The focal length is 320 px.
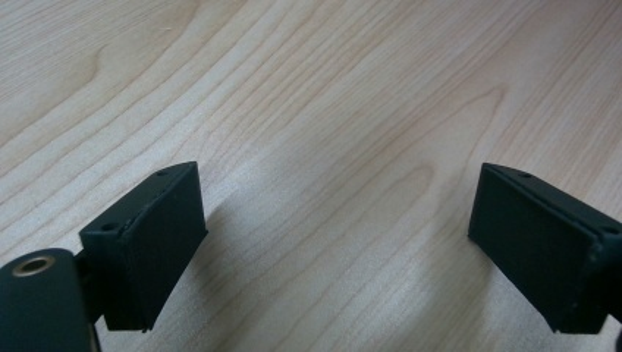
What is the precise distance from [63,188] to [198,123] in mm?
49

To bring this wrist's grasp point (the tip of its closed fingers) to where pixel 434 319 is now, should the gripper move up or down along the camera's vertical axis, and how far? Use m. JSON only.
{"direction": "down", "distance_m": 0.032}

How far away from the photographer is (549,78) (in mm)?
126

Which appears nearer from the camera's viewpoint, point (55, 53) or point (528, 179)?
point (528, 179)

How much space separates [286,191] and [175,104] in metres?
0.06

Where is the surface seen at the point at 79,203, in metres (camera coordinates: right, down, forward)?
(-0.075, 0.009, 0.103)

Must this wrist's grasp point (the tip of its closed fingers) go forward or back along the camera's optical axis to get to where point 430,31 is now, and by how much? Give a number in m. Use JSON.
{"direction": "forward", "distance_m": 0.024}

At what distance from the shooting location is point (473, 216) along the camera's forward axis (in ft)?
0.31

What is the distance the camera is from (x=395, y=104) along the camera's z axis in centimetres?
12.0

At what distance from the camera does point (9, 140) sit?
11.3 cm

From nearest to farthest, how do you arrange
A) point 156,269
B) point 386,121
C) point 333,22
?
1. point 156,269
2. point 386,121
3. point 333,22

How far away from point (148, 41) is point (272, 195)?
0.295 ft

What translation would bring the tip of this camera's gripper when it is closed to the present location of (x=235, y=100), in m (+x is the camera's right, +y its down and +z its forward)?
(-0.038, -0.036, 0.007)

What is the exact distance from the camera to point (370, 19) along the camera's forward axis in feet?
0.46

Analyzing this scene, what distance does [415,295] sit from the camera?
0.09 meters

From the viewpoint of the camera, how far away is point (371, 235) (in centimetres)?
9.8

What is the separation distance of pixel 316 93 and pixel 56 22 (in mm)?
121

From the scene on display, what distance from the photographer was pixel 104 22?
0.14 metres

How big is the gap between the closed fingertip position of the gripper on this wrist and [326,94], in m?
0.04

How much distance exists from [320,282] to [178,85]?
0.300 feet

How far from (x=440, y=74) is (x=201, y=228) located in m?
0.11

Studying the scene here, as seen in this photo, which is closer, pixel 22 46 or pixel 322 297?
pixel 322 297

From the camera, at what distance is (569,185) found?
0.11 meters

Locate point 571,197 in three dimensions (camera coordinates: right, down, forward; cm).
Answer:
(5.4, 0.4, 6.5)

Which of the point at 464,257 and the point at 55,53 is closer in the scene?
the point at 464,257

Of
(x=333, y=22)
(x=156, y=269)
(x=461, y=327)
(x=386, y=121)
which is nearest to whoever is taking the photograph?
(x=156, y=269)

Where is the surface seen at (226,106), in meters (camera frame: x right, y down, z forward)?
(-0.032, -0.026, 0.120)
